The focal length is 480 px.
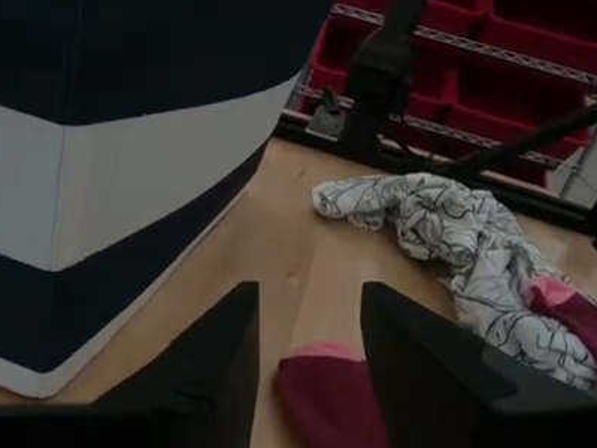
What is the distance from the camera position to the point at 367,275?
44.3 cm

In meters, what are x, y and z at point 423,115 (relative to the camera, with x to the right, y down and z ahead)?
(0.525, -0.459, 2.080)

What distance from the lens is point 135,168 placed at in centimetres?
20.5

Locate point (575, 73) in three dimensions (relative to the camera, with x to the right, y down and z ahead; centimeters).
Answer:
(107.4, -58.5, 193.2)

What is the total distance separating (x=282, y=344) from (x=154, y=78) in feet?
0.68

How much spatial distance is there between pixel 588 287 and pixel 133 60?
56.0cm

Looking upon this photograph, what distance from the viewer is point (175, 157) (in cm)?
24.0

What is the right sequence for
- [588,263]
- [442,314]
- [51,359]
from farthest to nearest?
[588,263]
[442,314]
[51,359]

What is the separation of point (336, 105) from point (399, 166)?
210mm

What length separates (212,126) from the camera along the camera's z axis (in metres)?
0.27

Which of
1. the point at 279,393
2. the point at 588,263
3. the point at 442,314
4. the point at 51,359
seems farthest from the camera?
the point at 588,263

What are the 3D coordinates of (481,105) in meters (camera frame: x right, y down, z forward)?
(0.781, -0.510, 2.115)

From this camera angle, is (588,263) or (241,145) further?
(588,263)

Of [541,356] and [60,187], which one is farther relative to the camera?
[541,356]

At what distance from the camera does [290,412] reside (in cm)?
27.4

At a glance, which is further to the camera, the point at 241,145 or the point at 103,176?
the point at 241,145

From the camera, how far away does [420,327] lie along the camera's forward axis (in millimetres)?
82

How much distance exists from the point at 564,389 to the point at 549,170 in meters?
2.31

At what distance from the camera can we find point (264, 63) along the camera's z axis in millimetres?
286

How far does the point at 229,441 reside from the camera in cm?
6.9

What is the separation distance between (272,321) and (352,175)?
0.36 meters

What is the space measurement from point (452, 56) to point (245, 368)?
2.23 meters

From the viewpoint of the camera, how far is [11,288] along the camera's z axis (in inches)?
7.72
